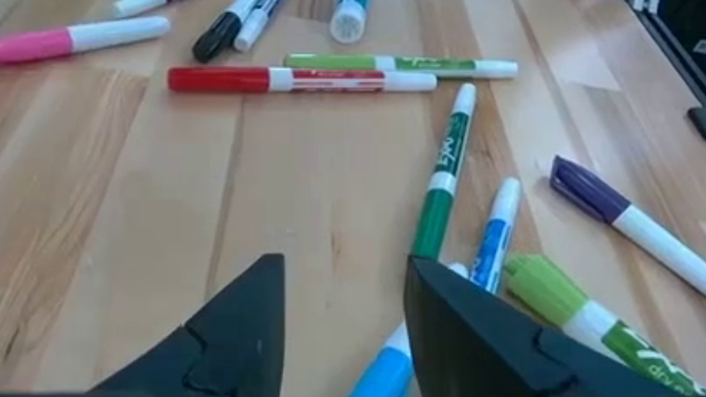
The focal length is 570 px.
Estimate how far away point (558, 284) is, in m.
0.202
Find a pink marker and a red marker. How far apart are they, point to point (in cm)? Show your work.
Pink marker: pixel (51, 44), depth ≈ 25.8 cm
Red marker: pixel (191, 79), depth ≈ 25.9 cm
Offset across the image ≈ 6.6 cm
Depth offset = 25.9 - 25.8 = 0.1 cm
Distance = √(offset across the image² + depth offset²) = √(6.6² + 0.1²) = 6.6 cm
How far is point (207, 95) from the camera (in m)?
0.264
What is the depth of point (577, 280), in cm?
22.6
